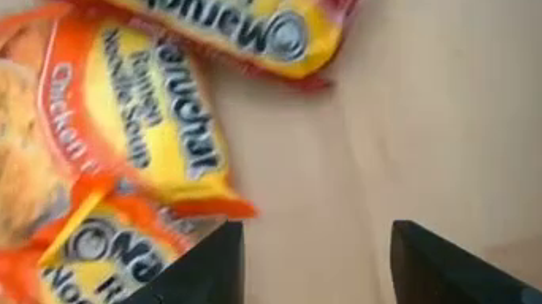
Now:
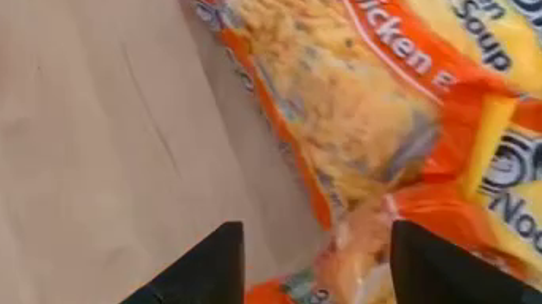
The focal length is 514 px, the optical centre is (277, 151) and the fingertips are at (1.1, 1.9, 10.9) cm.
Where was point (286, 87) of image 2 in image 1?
out of view
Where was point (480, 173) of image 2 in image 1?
[55, 246]
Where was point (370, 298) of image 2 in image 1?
out of view
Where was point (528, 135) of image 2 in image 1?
[122, 222]
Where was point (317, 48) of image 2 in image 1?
[7, 124]
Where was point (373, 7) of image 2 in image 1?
[58, 99]
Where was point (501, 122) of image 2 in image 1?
[87, 209]
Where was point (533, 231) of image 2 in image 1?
[76, 299]
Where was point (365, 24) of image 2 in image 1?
[47, 112]
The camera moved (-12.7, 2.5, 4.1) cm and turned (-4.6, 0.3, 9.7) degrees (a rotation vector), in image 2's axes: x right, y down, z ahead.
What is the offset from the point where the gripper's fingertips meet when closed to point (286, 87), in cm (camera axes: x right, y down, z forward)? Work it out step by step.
In image 1: out of view, so can't triangulate
Estimated depth ≈ 16.9 cm
Right of the camera = (x - centre x) × depth / focal length = (286 - 277) × 16.9 / 514 = 0.3 cm
Down from the camera = (y - centre y) × depth / focal length = (87 - 151) × 16.9 / 514 = -2.1 cm
Offset = (right, down, depth) - fingertips = (0.3, -2.1, 16.9) - (1.1, 1.9, 10.9) = (-0.8, -4.0, 6.0) cm
Would the fingertips close on that exact spot? no
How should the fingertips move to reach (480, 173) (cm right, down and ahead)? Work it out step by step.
In image 1: (55, 246)
Lens distortion: small
With the camera's turn undone = (55, 246) rotated by (4.6, -0.3, -9.7) degrees = (71, 240)
Parallax in x = 71 - 480 = -409 px
Pixels from centre = 71 - 277 = -206 px
Depth = (focal length × move right - pixels from centre × move ahead) / parallax = (514 × (-12.7) - (-206) × 4.1) / (-409) = (-6527.8 - (-844.6)) / (-409) = -5683.2 / (-409) = 13.9 cm
Right of the camera = (x - centre x) × depth / focal length = (480 - 277) × 13.9 / 514 = 5.5 cm
Down from the camera = (y - centre y) × depth / focal length = (173 - 151) × 13.9 / 514 = 0.6 cm
Offset = (right, down, depth) - fingertips = (5.5, 0.6, 13.9) - (1.1, 1.9, 10.9) = (4.4, -1.3, 3.0) cm
Would the fingertips close on that exact spot? no
